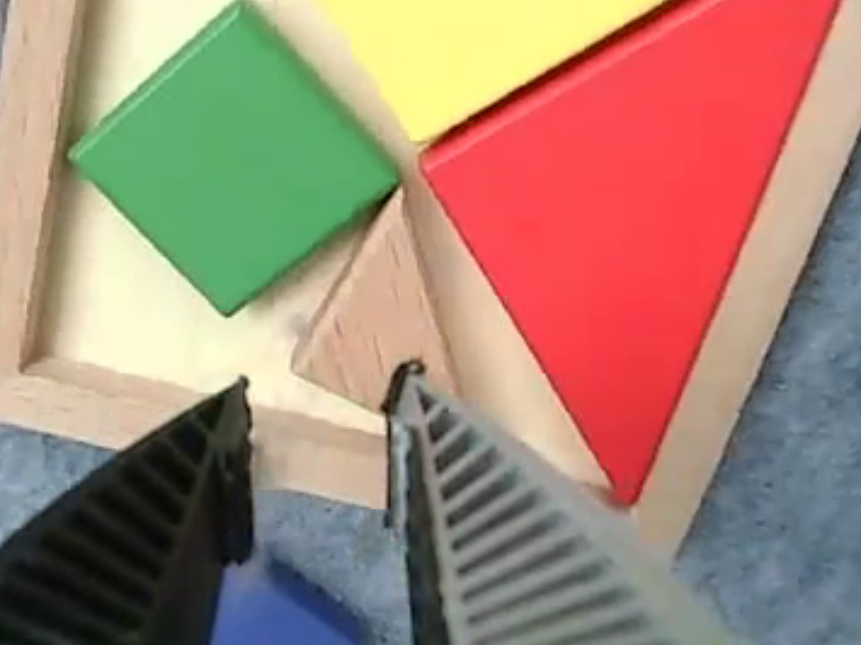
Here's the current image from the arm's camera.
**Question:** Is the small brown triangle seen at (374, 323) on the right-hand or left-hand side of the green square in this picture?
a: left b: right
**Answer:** b: right

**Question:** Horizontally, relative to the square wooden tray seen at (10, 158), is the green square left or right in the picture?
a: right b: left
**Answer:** a: right

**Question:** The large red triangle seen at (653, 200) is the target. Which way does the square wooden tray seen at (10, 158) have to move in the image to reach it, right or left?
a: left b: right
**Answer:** b: right

